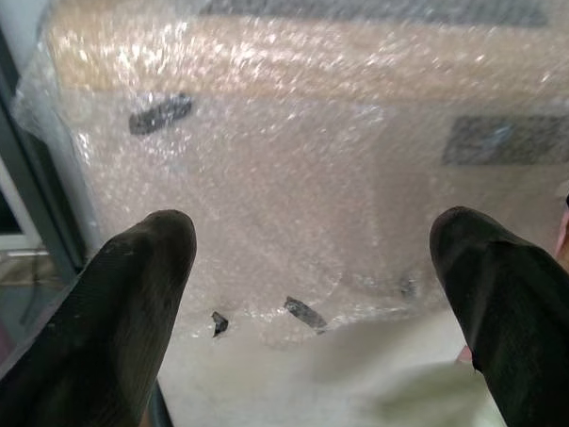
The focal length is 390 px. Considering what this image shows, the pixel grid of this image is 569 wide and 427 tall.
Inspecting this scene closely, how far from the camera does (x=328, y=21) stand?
0.938 feet

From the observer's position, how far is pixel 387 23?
285 mm

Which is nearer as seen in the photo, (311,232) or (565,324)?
(565,324)

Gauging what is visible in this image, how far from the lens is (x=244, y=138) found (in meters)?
0.315

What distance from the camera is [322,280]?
0.388 m

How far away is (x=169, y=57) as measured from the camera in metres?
0.288

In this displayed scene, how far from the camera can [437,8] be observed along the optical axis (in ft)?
0.952

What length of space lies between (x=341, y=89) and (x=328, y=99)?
0.013 meters

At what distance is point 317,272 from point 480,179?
17.8 centimetres

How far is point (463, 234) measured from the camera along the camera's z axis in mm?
86

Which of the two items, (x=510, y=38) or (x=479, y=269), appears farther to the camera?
(x=510, y=38)

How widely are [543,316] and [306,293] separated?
0.341m

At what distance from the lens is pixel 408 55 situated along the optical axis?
285 mm

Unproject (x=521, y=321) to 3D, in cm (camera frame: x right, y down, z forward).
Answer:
(4.1, 1.9, 6.5)

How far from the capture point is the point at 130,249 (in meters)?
0.073

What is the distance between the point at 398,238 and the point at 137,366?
33.3cm

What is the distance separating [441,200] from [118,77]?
0.299 meters

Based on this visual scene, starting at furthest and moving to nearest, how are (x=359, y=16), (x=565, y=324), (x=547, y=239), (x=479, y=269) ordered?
(x=547, y=239) > (x=359, y=16) > (x=479, y=269) > (x=565, y=324)

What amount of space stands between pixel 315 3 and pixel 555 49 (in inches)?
7.54

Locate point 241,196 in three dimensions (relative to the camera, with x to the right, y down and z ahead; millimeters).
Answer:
(-38, -15, 342)

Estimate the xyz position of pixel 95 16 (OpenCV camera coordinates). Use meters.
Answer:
(-0.142, -0.148, 0.285)

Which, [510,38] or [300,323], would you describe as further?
[300,323]

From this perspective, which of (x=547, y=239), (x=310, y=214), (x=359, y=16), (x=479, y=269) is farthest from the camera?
(x=547, y=239)
